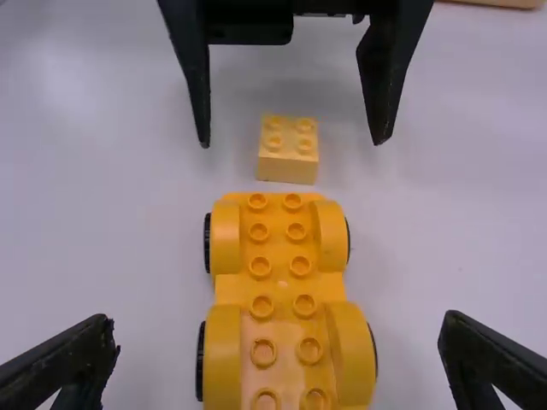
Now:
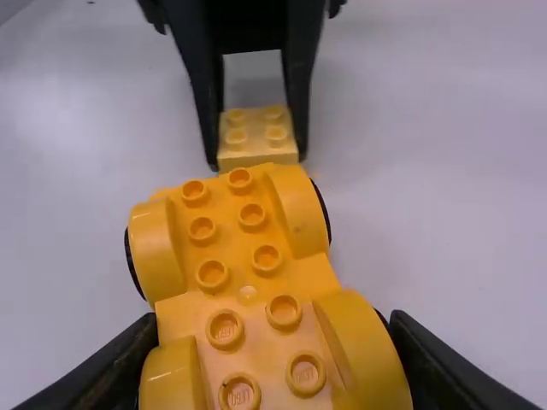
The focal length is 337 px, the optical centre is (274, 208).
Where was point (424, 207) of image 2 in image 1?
[419, 215]
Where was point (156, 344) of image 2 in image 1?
on the gripper
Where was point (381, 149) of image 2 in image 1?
[390, 166]
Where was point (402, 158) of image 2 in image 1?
[406, 175]
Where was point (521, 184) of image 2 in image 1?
[487, 206]
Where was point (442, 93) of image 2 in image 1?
[438, 124]
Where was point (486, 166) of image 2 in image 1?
[465, 190]
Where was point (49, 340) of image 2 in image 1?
[150, 287]
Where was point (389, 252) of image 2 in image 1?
[393, 246]
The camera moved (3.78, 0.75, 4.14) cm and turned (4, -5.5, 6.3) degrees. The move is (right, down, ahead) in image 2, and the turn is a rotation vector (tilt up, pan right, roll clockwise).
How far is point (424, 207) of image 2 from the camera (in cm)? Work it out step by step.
Match in image 1: (419, 215)
Lens distortion: small
Without the rotation = (419, 215) rotated by (-4, 5.5, -6.3) degrees = (461, 221)
Shift in x = 461 - 424 = 37 px
Pixels from centre = 461 - 274 = 187 px
Depth = (focal length · move right - pixels from centre · move ahead) / shift = (337 · 3.78 - 187 · 4.14) / 37 = (1273.86 - 774.18) / 37 = 499.68 / 37 = 13.5 cm
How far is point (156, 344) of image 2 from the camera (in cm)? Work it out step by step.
Match in image 1: it moves with the camera, so can't triangulate
Depth ≈ 8.6 cm
